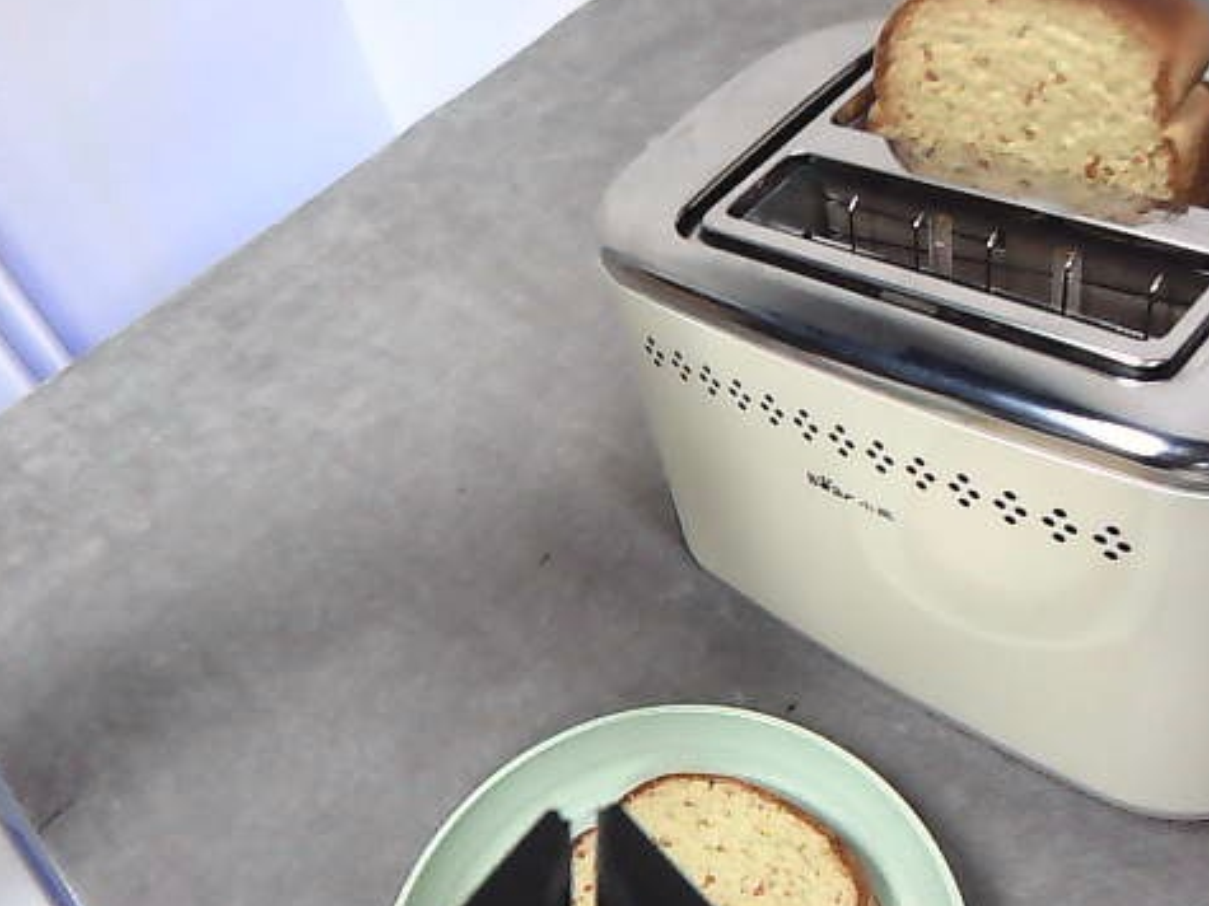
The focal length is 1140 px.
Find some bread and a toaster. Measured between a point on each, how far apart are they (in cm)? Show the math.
Bread: at (1029, 75), depth ≈ 30.7 cm
Toaster: at (1034, 454), depth ≈ 28.2 cm
Gap across the image ≈ 10.4 cm
Depth gap = 30.7 − 28.2 = 2.5 cm
Total distance = √(gap across the image² + depth gap²) = √(10.4² + 2.5²) = 10.7 cm
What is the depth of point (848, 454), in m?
0.34
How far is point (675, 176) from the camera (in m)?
0.38
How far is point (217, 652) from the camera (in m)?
0.56
